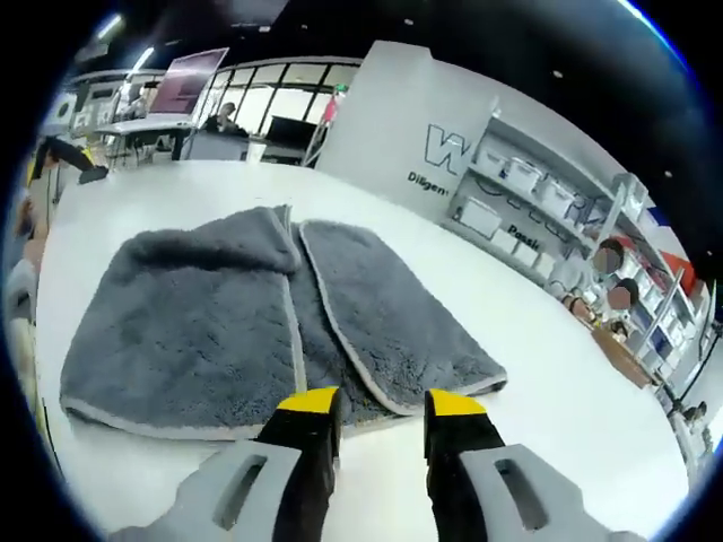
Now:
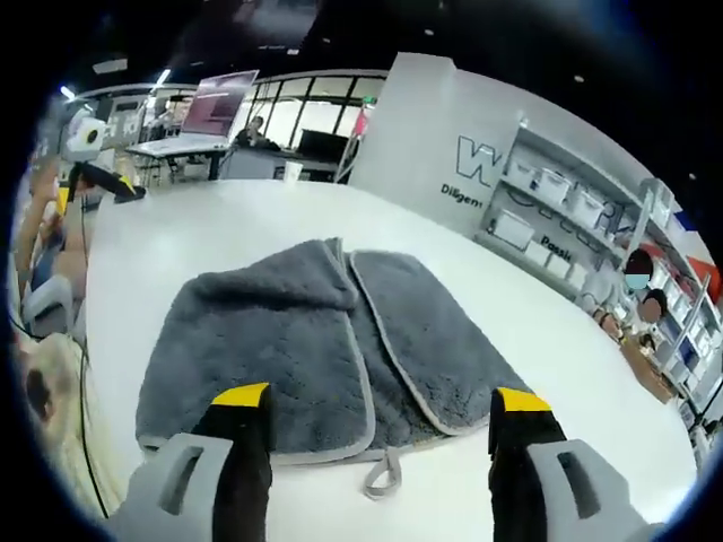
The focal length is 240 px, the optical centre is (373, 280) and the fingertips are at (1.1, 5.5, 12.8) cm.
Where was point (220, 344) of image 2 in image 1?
[150, 306]
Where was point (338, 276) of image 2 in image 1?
[281, 239]
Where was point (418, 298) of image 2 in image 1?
[370, 268]
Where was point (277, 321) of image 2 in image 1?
[208, 281]
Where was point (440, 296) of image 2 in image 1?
[395, 267]
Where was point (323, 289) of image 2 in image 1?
[261, 249]
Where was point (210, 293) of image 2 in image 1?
[146, 253]
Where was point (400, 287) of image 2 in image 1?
[350, 256]
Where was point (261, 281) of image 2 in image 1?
[195, 239]
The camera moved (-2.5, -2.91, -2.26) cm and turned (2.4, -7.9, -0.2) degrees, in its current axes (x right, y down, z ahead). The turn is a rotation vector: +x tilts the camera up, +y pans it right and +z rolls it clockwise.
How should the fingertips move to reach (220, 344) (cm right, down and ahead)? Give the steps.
Same point in image 1: (150, 306)
Lens distortion: too large to triangulate
Depth by eye ≈ 16.0 cm
Right of the camera ≈ -12.3 cm
Down from the camera ≈ 5.2 cm
From the fingertips = (right, down, depth) - fingertips = (-12.3, 5.2, 16.0) - (1.1, 5.5, 12.8) = (-13.4, -0.3, 3.2) cm
Between the fingers? no
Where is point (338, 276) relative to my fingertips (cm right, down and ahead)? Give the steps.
Same point in image 1: (281, 239)
Lens distortion: too large to triangulate
Depth by eye ≈ 28.0 cm
Right of the camera = (x - centre x) · depth / focal length = (338 - 373) · 28.0 / 240 = -4.1 cm
Down from the camera = (y - centre y) · depth / focal length = (276 - 280) · 28.0 / 240 = -0.5 cm
From the fingertips = (right, down, depth) - fingertips = (-4.1, -0.5, 28.0) - (1.1, 5.5, 12.8) = (-5.2, -6.0, 15.2) cm
Between the fingers? no
